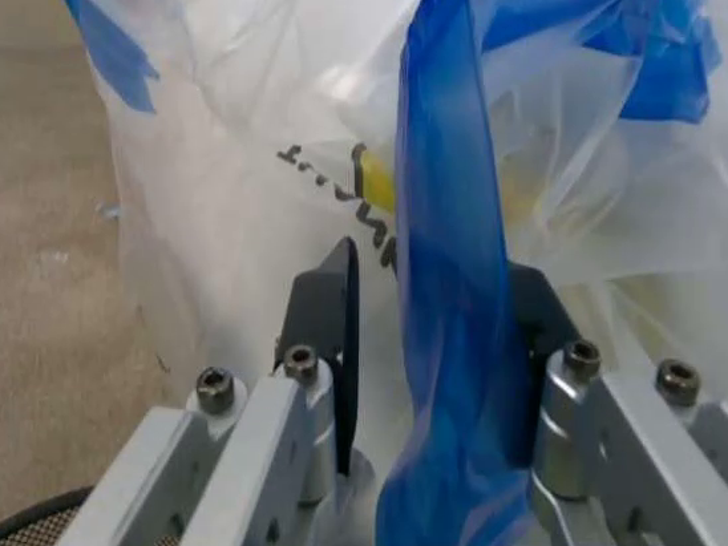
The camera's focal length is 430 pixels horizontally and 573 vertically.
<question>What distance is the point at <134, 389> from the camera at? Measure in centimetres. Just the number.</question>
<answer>66.2</answer>
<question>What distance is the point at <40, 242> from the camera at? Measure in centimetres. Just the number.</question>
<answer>86.1</answer>
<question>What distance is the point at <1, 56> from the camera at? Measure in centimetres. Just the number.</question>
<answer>153.5</answer>
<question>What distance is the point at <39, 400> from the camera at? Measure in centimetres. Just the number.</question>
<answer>61.9</answer>
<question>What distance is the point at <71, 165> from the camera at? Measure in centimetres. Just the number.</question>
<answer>109.7</answer>
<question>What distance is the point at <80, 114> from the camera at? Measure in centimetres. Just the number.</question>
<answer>132.3</answer>
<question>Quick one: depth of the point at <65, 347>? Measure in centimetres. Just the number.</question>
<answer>69.5</answer>
